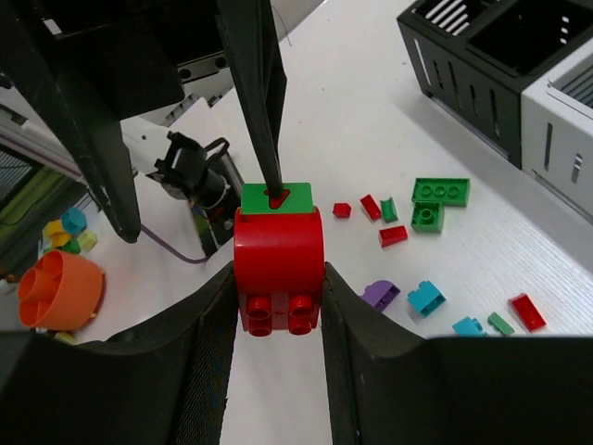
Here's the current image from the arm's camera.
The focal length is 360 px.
[INFO] the green brick at column 275, row 197 depth from viewpoint: 14.8 cm
[INFO] the red brick at column 278, row 246 depth from viewpoint: 12.9 cm
[INFO] the point at column 382, row 113 depth from viewpoint: 54.6 cm
[INFO] the point at column 155, row 176 depth from viewpoint: 53.5 cm
[INFO] the point at column 129, row 247 depth from viewpoint: 75.1 cm
[INFO] the point at column 573, row 196 depth from viewpoint: 34.9 cm
[INFO] the green brick at column 275, row 197 to the red brick at column 278, row 246 dist: 2.7 cm
